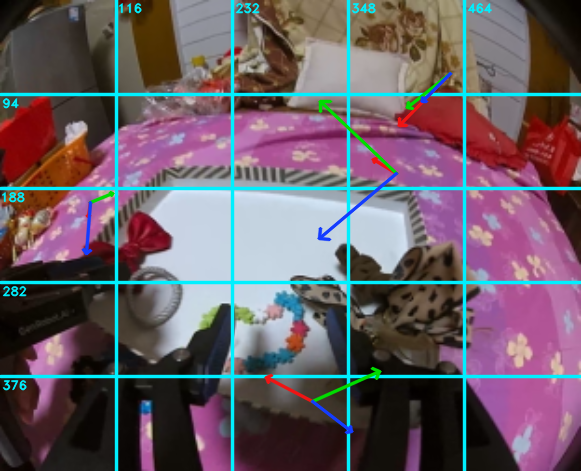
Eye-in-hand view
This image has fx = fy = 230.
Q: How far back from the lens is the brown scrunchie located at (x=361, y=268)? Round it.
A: 16 centimeters
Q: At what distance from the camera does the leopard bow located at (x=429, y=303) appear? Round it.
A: 10 centimeters
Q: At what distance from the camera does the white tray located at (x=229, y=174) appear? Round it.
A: 28 centimeters
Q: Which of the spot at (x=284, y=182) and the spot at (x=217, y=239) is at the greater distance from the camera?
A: the spot at (x=284, y=182)
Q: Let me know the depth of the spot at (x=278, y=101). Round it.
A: 75 centimeters
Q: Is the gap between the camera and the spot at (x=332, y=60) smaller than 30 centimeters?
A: no
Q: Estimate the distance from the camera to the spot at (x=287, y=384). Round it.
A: 13 centimeters
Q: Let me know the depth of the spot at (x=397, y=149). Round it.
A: 39 centimeters
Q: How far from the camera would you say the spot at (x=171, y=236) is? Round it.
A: 23 centimeters
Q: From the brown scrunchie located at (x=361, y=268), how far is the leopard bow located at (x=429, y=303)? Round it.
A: 6 centimeters
